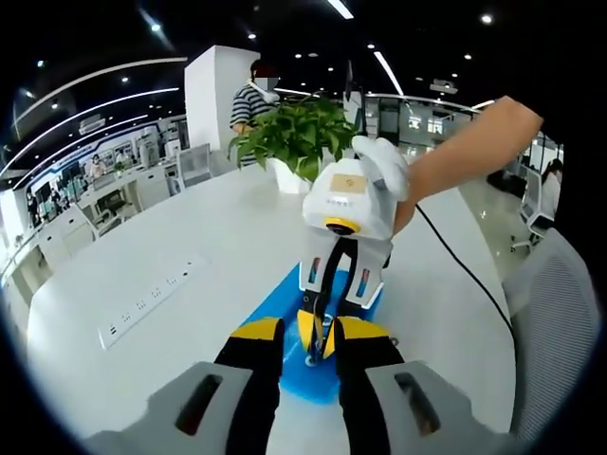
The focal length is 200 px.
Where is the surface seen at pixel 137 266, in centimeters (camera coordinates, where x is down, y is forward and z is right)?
(9.2, 34.4, -40.9)

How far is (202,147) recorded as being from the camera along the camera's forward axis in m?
2.035

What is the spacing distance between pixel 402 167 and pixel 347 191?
0.044 meters

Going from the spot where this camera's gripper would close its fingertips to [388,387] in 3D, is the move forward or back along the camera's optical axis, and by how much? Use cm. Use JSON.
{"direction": "back", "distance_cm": 7.2}

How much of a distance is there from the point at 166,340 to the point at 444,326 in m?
0.401

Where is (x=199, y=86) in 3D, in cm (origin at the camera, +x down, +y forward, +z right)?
(-230.9, 230.4, -176.6)

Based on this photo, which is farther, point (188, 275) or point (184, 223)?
point (184, 223)

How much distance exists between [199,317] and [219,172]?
2.621 metres

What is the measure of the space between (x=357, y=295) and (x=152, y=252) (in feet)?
1.624

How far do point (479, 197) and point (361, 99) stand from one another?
301.7 cm

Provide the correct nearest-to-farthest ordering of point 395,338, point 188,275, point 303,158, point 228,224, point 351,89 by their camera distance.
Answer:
point 395,338 < point 188,275 < point 228,224 < point 303,158 < point 351,89

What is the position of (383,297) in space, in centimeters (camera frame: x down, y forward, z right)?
(10.5, 27.9, 11.5)

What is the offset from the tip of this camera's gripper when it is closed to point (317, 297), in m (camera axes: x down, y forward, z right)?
(0.007, 0.069, 0.005)

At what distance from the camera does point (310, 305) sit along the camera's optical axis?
0.184m

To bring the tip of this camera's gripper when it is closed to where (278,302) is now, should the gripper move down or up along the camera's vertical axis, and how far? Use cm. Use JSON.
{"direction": "down", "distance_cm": 3.6}

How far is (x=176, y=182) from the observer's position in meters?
2.059

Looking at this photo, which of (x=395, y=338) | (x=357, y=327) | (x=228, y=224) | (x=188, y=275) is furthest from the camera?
(x=228, y=224)

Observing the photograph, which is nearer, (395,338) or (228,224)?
(395,338)

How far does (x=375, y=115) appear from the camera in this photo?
5.117 metres

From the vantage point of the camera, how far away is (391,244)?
17.3 centimetres

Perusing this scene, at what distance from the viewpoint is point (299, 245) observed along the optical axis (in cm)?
41.3

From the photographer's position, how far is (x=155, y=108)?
3.640 meters

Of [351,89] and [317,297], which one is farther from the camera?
[351,89]

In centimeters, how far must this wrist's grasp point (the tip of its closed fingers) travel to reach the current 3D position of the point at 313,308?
7.0

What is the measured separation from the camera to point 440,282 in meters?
0.285

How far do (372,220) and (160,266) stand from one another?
0.439 m

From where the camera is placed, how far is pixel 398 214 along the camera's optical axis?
19.6 centimetres
